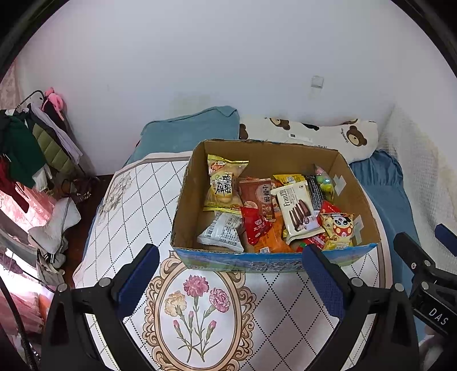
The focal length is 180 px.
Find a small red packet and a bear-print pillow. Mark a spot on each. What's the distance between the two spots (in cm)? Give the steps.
Small red packet: at (257, 226), depth ≈ 29.8 cm
Bear-print pillow: at (354, 138), depth ≈ 89.0 cm
Gap across the image ≈ 84.9 cm
Depth gap = 89.0 - 29.8 = 59.2 cm
Distance = √(gap across the image² + depth gap²) = √(84.9² + 59.2²) = 103.5 cm
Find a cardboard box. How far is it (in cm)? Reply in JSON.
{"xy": [268, 159], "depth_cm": 39.2}
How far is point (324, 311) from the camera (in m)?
0.238
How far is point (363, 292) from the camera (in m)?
0.053
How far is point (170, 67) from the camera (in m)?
0.838
